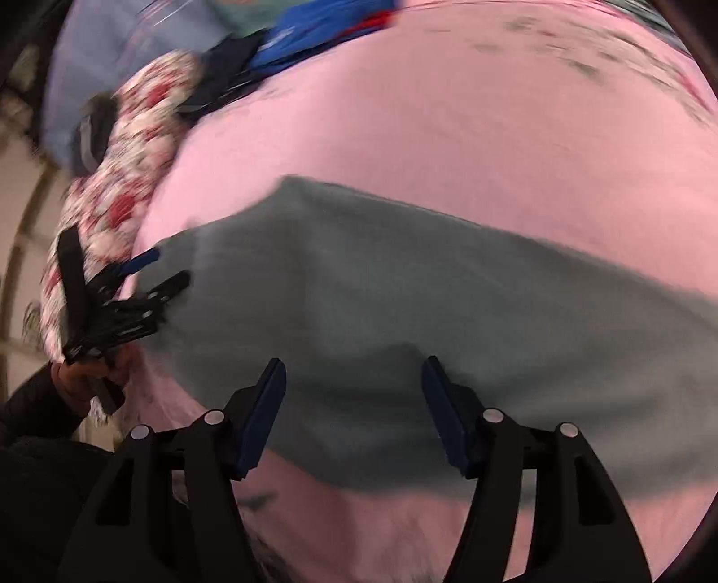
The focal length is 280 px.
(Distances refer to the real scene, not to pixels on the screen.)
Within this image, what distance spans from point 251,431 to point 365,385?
0.10 m

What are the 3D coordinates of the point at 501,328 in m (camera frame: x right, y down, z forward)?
(0.085, 0.020, 0.144)

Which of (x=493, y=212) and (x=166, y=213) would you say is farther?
(x=166, y=213)

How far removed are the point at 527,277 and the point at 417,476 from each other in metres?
0.14

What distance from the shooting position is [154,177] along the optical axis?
41.9cm

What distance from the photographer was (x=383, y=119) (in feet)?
0.77

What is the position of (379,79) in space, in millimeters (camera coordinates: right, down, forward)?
(29, -255, 255)

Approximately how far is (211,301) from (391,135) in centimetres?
23.3

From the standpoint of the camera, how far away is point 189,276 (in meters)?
0.27

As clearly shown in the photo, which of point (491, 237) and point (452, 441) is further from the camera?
point (491, 237)

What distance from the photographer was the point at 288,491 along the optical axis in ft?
0.56

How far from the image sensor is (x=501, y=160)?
6.88 inches

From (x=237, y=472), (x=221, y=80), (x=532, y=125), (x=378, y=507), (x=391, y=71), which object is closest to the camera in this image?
(x=237, y=472)

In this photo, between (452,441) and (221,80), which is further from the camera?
(221,80)

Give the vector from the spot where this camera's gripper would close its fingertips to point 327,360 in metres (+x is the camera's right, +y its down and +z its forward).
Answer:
(-0.019, 0.008, 0.054)

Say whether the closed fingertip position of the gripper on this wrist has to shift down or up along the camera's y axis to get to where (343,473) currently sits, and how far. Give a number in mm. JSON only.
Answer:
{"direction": "down", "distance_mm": 86}

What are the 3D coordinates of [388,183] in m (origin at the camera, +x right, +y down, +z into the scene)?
(0.028, -0.091, 0.214)

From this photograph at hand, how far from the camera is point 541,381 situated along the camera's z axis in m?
0.13

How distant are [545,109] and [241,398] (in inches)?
11.96

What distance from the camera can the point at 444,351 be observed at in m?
0.16

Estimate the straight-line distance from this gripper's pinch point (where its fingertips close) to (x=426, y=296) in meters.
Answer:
0.07

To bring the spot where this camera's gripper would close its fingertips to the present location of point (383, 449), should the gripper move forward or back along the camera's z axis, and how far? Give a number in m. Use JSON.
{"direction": "forward", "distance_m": 0.027}

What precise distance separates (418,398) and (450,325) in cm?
4.8

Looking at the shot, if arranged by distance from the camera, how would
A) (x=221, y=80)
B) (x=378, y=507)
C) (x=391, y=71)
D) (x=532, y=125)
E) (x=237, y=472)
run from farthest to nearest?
(x=221, y=80) > (x=391, y=71) > (x=532, y=125) > (x=378, y=507) > (x=237, y=472)

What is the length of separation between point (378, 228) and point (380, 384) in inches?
4.30

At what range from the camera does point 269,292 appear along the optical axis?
8.70 inches

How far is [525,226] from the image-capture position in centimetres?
15.8
